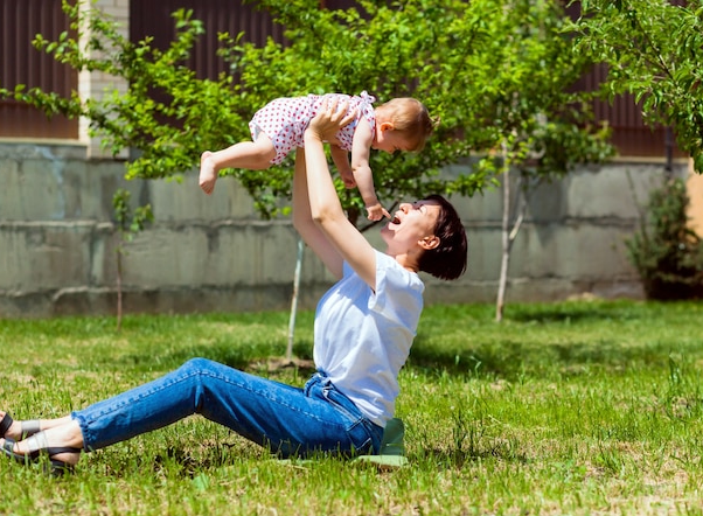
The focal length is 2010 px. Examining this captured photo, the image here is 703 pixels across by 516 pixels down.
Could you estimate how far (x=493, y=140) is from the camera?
1624cm

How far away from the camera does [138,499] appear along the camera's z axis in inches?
302

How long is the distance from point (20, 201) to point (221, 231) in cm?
275

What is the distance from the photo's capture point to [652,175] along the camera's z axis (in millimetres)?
28680

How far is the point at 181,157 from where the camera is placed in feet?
48.7

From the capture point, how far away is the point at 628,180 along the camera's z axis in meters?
28.3

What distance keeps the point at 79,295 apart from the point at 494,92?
8824mm

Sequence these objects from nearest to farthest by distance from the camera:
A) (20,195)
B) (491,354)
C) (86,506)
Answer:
1. (86,506)
2. (491,354)
3. (20,195)

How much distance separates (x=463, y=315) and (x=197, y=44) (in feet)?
14.8

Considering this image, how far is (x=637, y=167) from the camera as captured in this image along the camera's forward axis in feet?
93.4

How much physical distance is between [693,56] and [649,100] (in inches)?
16.0

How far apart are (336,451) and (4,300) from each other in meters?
14.3

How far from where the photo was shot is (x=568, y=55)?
17641mm

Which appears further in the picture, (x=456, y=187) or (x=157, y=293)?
(x=157, y=293)

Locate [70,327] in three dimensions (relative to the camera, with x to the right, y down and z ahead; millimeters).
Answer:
(-2895, 716, 20731)

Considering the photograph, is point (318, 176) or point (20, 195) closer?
point (318, 176)

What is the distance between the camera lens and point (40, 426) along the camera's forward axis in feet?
26.5

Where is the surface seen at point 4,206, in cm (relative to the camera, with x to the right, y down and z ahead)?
(-383, -57, 2215)

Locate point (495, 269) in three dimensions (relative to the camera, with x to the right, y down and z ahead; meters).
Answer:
(1.91, 0.15, 26.67)

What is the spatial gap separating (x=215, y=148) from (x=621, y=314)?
11.3m

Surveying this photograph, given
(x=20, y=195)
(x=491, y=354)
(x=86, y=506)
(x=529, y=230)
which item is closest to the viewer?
(x=86, y=506)

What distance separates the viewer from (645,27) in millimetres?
11551

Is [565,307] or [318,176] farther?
[565,307]
